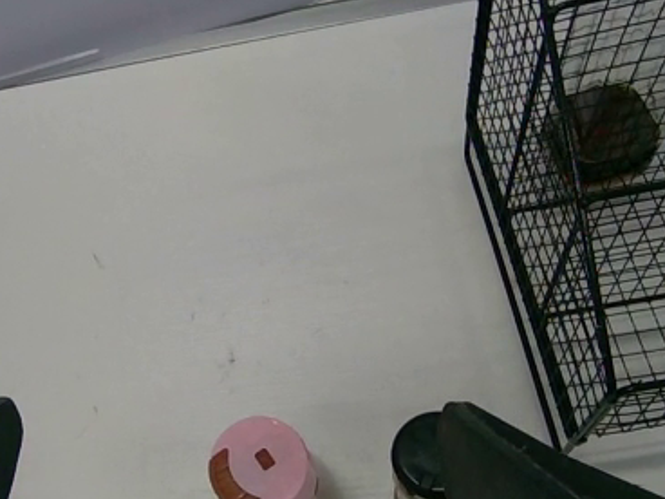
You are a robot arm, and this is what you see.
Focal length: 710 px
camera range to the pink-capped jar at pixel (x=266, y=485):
0.304 m
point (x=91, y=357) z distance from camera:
0.461 m
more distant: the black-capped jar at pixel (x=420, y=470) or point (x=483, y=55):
Point (x=483, y=55)
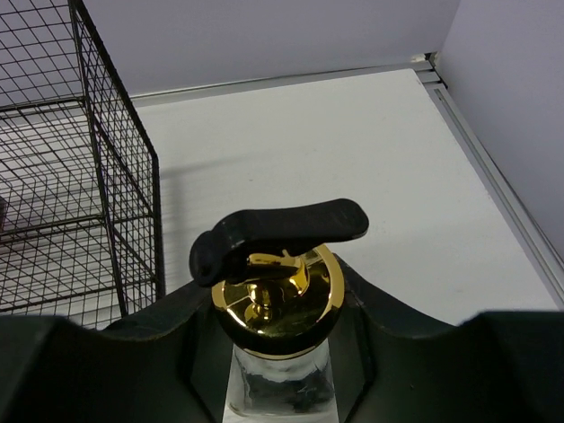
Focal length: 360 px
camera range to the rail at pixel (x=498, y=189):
0.438 m
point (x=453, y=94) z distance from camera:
0.547 m
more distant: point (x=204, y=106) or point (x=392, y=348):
Point (x=204, y=106)
